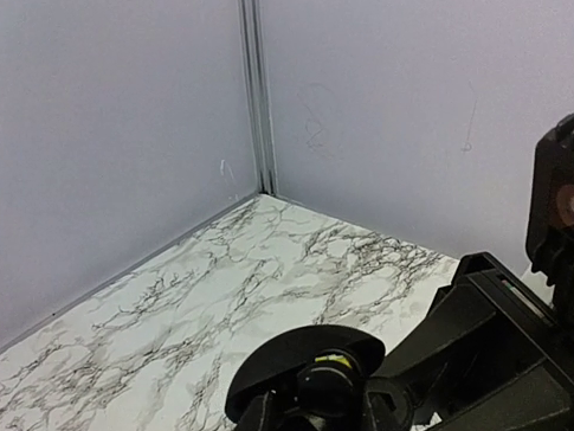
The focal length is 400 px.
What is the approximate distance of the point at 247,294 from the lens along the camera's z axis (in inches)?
23.98

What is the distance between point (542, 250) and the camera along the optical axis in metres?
0.106

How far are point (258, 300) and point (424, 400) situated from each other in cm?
46.8

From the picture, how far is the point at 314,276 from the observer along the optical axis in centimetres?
63.0

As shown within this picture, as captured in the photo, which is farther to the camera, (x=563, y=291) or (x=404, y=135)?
(x=404, y=135)

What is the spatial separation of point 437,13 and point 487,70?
115mm

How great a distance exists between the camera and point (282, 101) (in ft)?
2.669

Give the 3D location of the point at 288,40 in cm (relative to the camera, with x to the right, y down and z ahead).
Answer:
(-0.1, -34.1, 73.2)

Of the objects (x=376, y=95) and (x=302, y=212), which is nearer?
(x=376, y=95)

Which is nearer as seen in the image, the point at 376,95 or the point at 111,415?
the point at 111,415

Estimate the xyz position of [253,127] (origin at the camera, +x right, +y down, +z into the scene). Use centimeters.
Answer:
(-7.4, -19.3, 86.2)

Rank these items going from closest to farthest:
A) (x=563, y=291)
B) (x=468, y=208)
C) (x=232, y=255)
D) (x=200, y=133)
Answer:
(x=563, y=291) < (x=468, y=208) < (x=232, y=255) < (x=200, y=133)

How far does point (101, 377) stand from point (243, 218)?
42.5 centimetres

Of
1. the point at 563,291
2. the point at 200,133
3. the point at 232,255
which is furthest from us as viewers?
the point at 200,133

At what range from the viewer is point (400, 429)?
7.3 cm

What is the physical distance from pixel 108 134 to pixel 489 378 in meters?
0.646

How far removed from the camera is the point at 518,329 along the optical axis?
11.9cm

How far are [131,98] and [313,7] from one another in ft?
1.185

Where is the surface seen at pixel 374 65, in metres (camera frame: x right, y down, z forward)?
(0.147, -0.255, 0.637)

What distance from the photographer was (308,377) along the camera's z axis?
9.5cm

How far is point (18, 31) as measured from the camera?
448 millimetres

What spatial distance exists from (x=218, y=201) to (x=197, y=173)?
0.292 feet

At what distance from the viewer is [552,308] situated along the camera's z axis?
0.426ft
